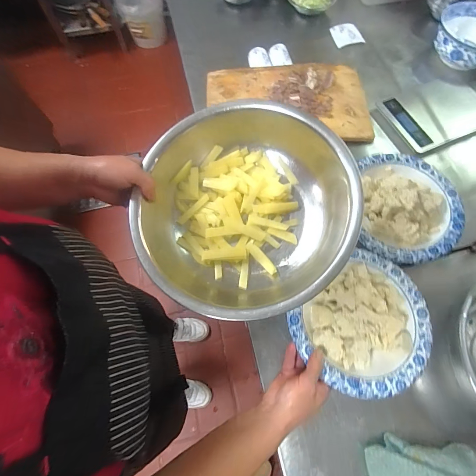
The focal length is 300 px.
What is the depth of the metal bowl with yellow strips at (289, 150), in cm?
39.7
